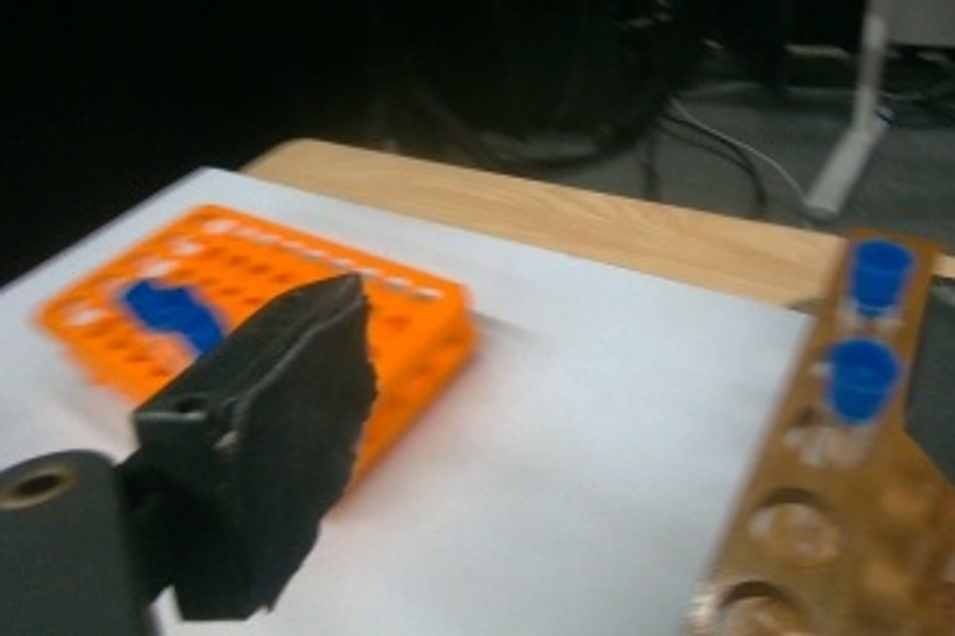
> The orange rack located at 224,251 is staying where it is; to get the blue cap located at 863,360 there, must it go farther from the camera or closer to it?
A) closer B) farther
B
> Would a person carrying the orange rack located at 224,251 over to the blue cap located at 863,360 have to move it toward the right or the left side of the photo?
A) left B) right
B
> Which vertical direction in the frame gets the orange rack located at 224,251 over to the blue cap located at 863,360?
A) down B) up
A
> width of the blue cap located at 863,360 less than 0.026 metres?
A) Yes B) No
A
